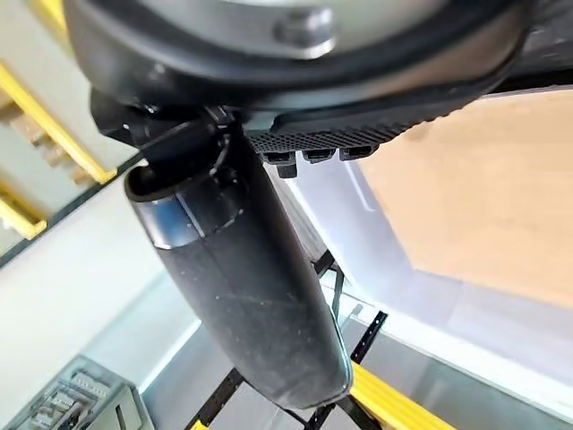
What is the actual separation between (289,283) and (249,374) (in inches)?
1.31

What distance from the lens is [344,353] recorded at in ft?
0.31

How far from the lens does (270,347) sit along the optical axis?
0.07 metres

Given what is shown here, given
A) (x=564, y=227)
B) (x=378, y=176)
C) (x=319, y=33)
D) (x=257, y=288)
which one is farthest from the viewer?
(x=378, y=176)

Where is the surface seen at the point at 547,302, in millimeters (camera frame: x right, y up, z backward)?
(317, -97, -320)

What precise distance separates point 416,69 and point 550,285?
0.39 meters

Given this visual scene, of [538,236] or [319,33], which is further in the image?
[538,236]

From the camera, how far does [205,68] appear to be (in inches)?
1.73

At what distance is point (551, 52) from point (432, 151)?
0.12 m

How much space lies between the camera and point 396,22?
0.04 meters

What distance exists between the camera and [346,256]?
434 millimetres

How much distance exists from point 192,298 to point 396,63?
0.06m

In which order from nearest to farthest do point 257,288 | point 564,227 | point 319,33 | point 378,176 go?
1. point 319,33
2. point 257,288
3. point 564,227
4. point 378,176

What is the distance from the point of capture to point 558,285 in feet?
0.95

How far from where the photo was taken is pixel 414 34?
0.141ft

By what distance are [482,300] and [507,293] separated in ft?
0.10

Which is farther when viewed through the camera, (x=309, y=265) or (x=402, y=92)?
(x=309, y=265)

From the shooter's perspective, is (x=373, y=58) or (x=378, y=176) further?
(x=378, y=176)

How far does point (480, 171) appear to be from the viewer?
0.815 ft

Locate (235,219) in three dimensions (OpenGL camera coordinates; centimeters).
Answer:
(-1.0, 0.1, -5.7)

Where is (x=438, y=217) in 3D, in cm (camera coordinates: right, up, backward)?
(18.9, 0.6, -33.1)

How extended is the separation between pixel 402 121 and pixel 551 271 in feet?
1.13

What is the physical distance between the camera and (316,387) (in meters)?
0.09
